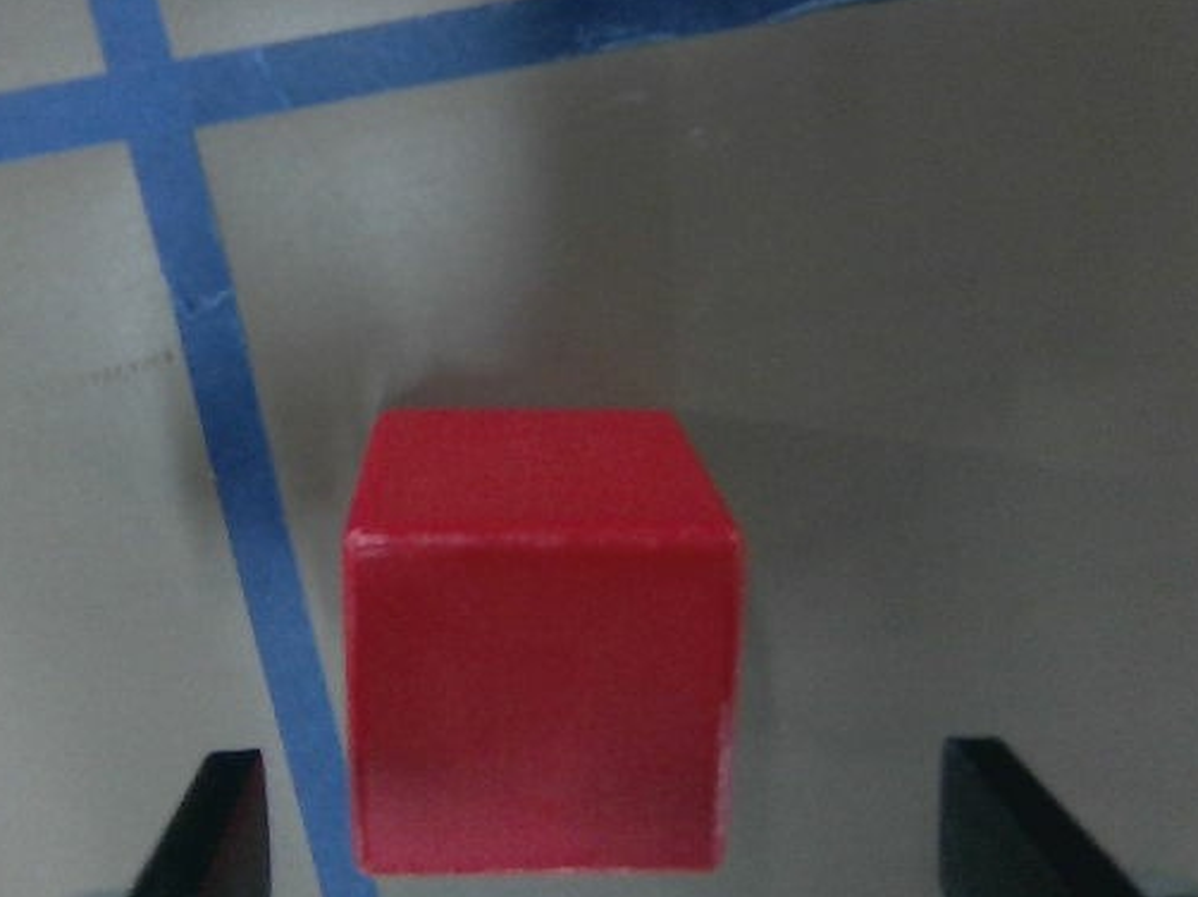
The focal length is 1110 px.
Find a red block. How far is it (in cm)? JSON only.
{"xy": [542, 559], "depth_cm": 13.7}
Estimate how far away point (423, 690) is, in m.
0.139
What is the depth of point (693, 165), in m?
0.172
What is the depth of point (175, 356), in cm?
17.8
